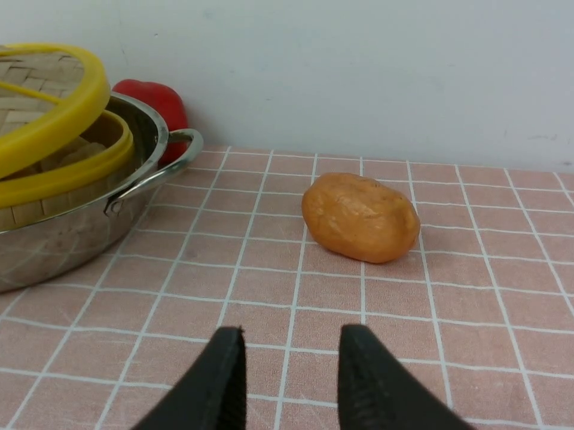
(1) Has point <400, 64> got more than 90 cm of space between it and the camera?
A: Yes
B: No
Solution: B: No
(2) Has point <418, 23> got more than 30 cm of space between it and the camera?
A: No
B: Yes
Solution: B: Yes
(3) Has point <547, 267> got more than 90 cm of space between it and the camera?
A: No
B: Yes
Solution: A: No
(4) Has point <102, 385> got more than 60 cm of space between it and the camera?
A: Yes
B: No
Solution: B: No
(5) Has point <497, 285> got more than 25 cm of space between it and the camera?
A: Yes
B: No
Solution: A: Yes
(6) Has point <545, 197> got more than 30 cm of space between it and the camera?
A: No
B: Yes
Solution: B: Yes
